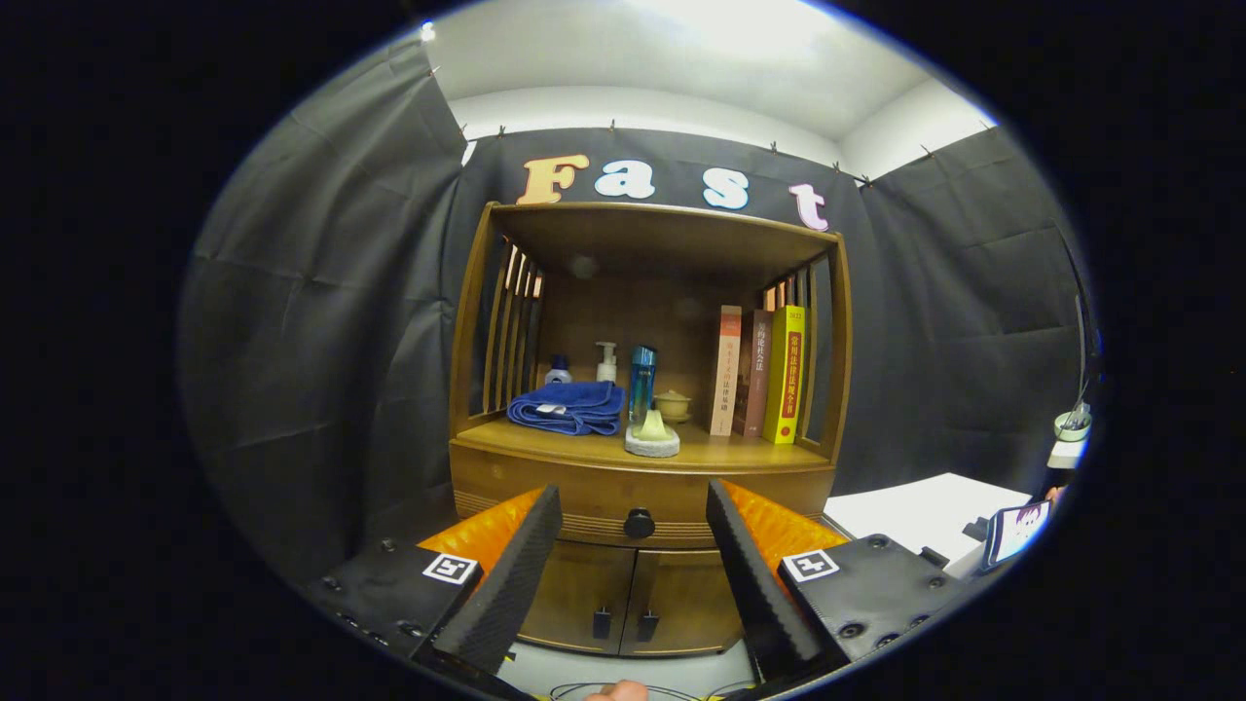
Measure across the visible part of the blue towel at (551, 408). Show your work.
Physical span ≈ 19.9 cm
Endpoints: (507, 408), (622, 408)
Span in the image = 622 - 507 = 115 px
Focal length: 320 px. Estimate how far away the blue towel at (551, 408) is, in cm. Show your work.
Distance from the camera = focal length × physical span / span in the image = 320 × 19.9 / 115 = 55.4 cm
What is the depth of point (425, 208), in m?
0.883
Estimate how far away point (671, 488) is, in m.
0.374
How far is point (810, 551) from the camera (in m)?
0.073
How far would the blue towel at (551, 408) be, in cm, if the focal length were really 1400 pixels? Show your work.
Distance from the camera = focal length × physical span / span in the image = 1400 × 19.9 / 115 = 242.3 cm
